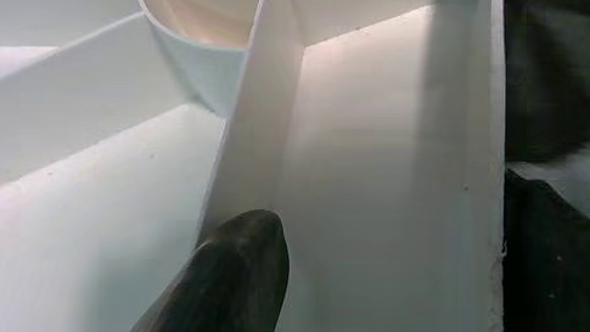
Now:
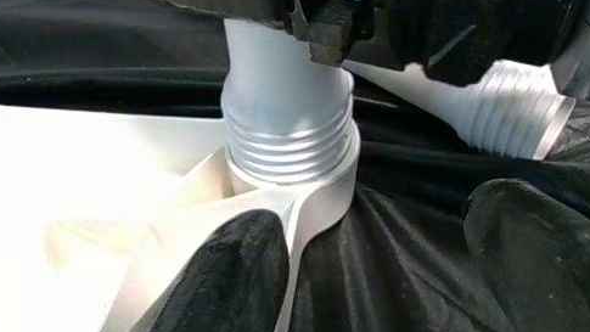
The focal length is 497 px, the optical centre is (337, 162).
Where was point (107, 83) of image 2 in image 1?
out of view
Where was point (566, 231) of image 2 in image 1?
on the gripper
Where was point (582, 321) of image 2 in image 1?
on the gripper
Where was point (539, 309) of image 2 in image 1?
on the gripper
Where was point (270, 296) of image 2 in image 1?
on the gripper
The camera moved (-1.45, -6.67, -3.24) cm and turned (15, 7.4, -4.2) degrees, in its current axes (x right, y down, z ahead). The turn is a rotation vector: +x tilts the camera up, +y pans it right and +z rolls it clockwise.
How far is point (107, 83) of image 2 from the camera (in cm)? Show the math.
Match in image 1: out of view, so can't triangulate
Depth: about 26.1 cm
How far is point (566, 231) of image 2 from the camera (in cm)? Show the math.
Match in image 1: it moves with the camera, so can't triangulate
Depth: about 7.4 cm
